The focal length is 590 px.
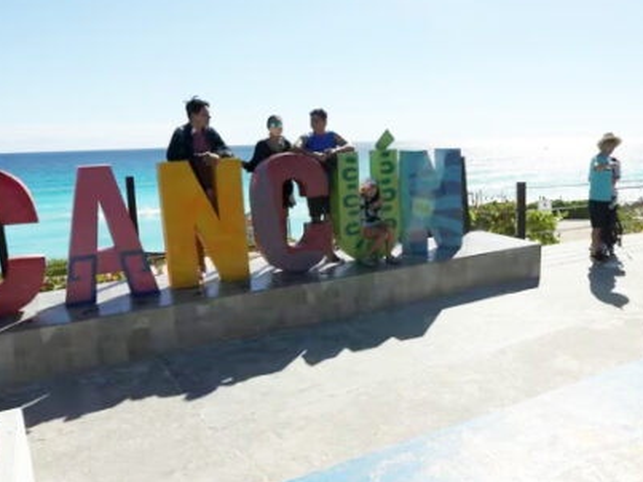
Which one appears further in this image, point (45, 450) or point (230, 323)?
point (230, 323)

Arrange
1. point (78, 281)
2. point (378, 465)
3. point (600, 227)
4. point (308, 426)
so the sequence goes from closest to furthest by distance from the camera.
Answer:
point (378, 465) → point (308, 426) → point (78, 281) → point (600, 227)

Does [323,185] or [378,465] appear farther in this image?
[323,185]

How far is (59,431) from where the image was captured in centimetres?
489

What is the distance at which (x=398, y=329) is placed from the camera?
22.2 feet

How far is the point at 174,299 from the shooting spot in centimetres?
659

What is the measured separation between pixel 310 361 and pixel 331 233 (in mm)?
2195

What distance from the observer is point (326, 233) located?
25.1 ft

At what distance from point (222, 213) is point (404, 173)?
2.60 m

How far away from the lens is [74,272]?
6.48m

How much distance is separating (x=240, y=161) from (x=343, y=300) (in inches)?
79.8

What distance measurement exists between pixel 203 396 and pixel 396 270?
10.4ft

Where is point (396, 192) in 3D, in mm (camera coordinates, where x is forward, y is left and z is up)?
(8040, -1041, 661)

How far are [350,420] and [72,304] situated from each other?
3436mm

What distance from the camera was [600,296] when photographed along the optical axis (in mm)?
7506

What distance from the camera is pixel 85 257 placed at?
647 cm

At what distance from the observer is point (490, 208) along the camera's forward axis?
15.7m

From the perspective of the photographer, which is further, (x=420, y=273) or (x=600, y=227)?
(x=600, y=227)

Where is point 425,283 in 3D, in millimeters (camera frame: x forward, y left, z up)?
(7840, -1403, -568)

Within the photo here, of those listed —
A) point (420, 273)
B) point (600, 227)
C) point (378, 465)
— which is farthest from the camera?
point (600, 227)

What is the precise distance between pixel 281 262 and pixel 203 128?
182 cm

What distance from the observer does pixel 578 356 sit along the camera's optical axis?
5.45 m

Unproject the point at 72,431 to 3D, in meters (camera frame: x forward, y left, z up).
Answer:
(4.87, 1.83, -1.44)
